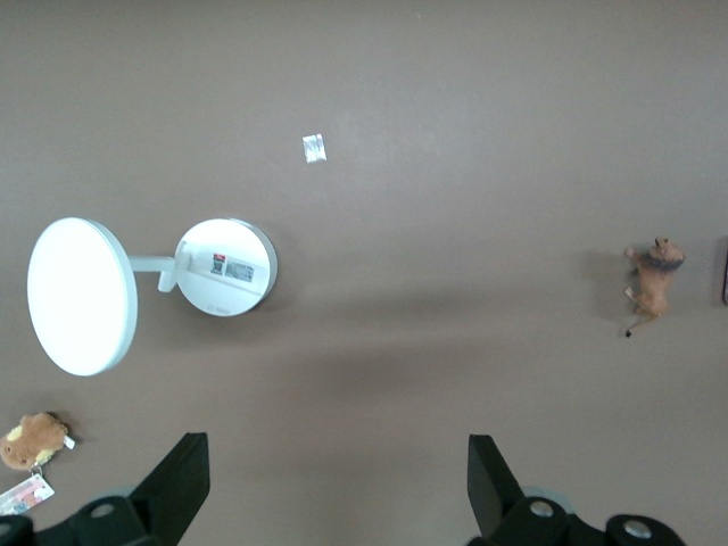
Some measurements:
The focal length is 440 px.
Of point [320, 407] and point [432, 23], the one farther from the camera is point [320, 407].
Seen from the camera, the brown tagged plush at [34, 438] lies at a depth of 570 millimeters.
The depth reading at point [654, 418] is 573 millimeters.
